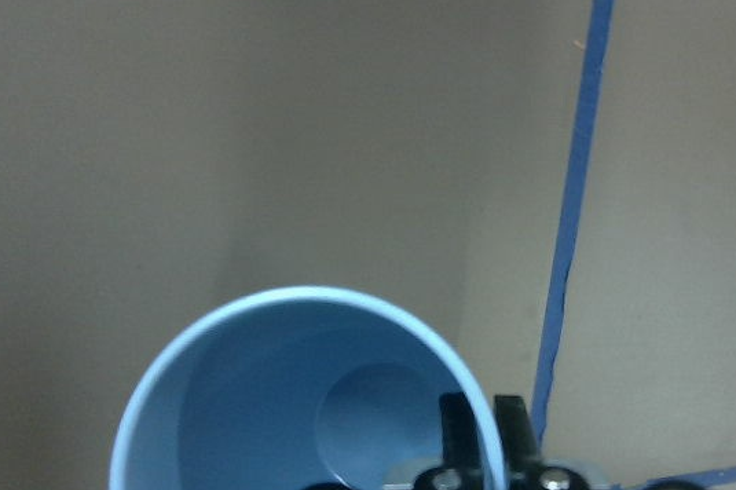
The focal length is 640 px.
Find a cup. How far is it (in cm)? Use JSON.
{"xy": [296, 388], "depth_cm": 19.6}
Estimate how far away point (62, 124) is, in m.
0.180
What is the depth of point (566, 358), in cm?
27.9
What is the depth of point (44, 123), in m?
0.179
